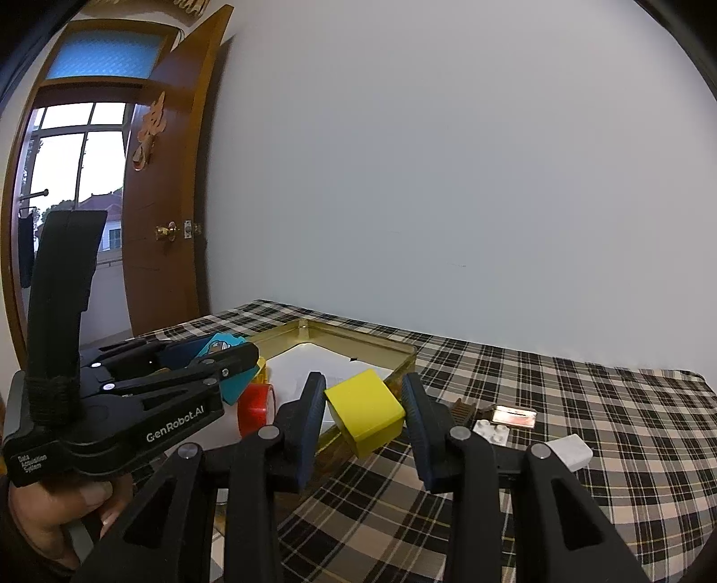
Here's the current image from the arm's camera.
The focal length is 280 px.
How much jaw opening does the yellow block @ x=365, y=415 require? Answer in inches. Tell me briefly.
The yellow block @ x=365, y=415: about 1.0 inches.
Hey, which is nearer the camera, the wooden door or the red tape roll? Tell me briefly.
The red tape roll is closer to the camera.
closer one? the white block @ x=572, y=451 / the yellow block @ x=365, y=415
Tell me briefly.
The nearer one is the yellow block.
